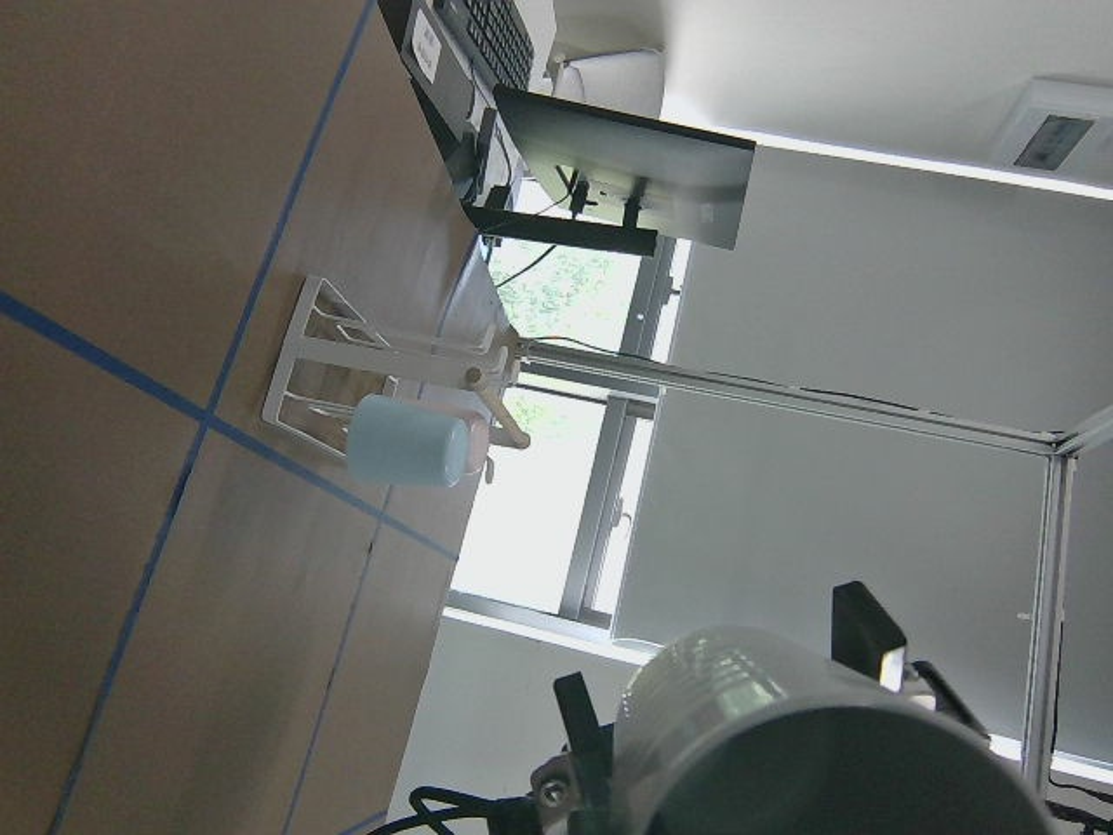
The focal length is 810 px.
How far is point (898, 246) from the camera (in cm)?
269.8
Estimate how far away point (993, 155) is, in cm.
245.1
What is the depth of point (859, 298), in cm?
268.5
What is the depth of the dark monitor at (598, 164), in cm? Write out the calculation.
Real size ~ 31.1 cm
Edge pixels: (516, 147), (742, 195)
Apparent size = sqrt((742 - 516)**2 + (195 - 147)**2) = 231 px
Distance = focal length * real size / apparent size = 810 * 31.1 / 231 = 109.1 cm
